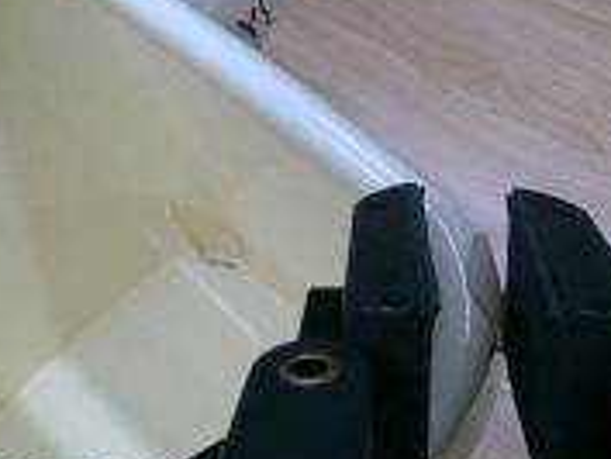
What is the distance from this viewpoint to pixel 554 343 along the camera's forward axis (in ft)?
0.248

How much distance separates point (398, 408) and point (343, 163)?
0.147 ft

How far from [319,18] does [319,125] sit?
0.813 ft

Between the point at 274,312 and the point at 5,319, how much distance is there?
0.089m

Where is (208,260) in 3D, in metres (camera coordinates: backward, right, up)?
(-0.292, -0.035, -0.011)

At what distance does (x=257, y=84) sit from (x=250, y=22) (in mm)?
151

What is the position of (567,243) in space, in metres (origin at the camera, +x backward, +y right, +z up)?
(-0.084, 0.030, -0.002)

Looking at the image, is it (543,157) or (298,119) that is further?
(543,157)

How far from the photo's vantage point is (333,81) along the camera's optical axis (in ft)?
1.080

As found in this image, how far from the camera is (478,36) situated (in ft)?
1.065

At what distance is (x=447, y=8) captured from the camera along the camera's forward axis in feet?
1.100

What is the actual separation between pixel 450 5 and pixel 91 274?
19.4 centimetres

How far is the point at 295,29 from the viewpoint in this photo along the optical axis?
0.348m

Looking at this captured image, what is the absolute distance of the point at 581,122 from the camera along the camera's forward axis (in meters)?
0.292

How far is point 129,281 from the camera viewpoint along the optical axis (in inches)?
11.51

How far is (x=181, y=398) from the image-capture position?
27.1 cm

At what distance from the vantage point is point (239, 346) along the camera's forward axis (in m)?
0.274

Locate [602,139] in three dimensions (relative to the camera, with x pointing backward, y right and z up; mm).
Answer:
(-286, 118, 36)
